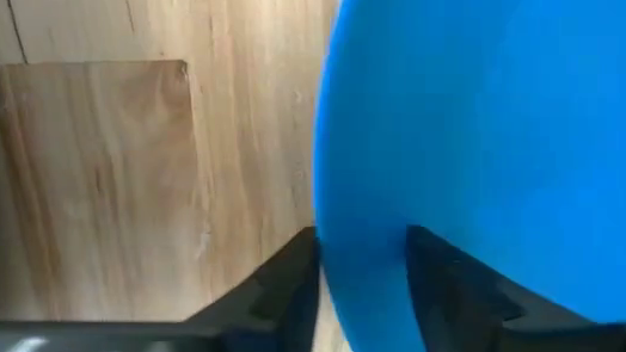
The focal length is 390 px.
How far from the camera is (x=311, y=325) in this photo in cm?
8.4

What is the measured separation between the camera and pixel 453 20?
0.09 metres

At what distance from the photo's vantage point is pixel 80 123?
8.7 cm

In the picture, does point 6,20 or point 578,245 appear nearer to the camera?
point 6,20

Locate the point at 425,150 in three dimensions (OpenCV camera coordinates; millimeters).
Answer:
(28, -6, 95)

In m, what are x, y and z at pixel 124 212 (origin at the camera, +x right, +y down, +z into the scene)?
(-0.044, 0.009, 0.093)

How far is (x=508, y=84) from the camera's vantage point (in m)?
0.09

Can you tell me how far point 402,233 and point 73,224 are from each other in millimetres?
78

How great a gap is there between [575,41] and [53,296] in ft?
0.46

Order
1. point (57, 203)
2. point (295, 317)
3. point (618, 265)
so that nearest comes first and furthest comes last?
point (295, 317) → point (57, 203) → point (618, 265)

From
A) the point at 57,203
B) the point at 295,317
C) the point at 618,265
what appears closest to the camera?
the point at 295,317

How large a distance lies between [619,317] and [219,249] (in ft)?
0.41

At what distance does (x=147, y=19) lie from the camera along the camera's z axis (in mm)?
85

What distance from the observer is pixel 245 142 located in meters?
0.09

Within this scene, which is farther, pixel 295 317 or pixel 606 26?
pixel 606 26

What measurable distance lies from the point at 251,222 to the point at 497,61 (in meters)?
0.07

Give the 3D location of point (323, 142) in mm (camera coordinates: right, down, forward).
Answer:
(2, -8, 88)

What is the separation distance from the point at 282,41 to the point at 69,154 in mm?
54

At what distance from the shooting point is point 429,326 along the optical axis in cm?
8.5

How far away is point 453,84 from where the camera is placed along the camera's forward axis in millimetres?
92

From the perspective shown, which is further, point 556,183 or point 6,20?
point 556,183

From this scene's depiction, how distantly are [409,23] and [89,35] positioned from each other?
0.226 feet

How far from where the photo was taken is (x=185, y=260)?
98 millimetres
